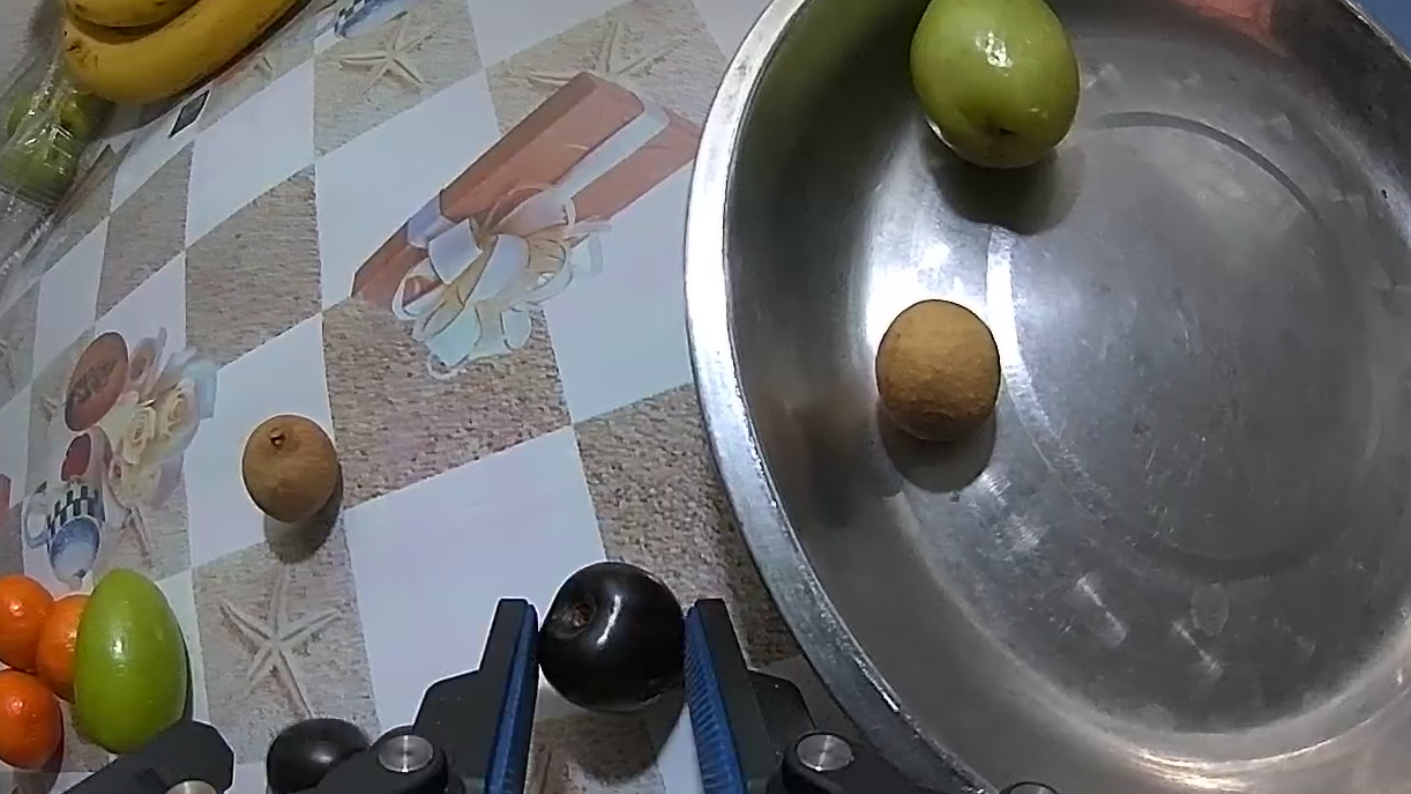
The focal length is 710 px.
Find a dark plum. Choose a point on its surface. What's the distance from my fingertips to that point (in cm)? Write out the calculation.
Where the fingertips would meet: at (608, 634), depth ≈ 12.9 cm
Dark plum: at (612, 648), depth ≈ 11.7 cm
Ahead = object depth - fingertip depth = 11.7 - 12.9 = -1.2 cm
Right of the fingertips ≈ 0.1 cm
Down from the fingertips ≈ -0.1 cm
Distance = √(ahead² + right² + down²) = √((-1.2)² + 0.1² + (-0.1)²) = 1.2 cm
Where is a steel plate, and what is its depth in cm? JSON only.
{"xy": [709, 294], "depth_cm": 11.9}
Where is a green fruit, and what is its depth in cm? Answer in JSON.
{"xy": [995, 74], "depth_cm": 11.1}
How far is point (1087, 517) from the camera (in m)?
0.11
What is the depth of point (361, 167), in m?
0.20
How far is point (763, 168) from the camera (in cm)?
12.9
